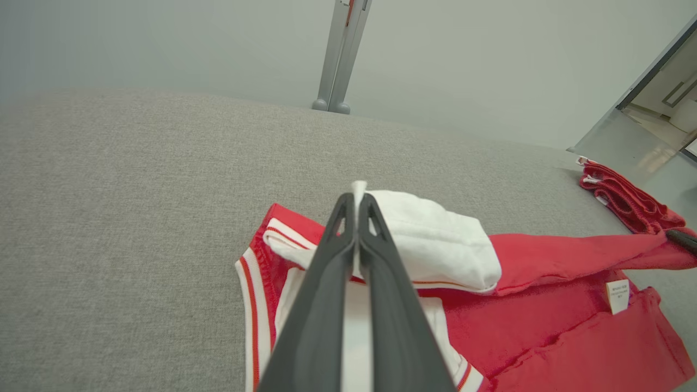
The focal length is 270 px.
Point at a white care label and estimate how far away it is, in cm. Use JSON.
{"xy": [618, 287], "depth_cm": 26.2}
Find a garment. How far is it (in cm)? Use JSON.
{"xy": [531, 331], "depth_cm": 22.4}
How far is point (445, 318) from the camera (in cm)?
20.6
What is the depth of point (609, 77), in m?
0.810
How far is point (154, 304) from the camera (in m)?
0.169
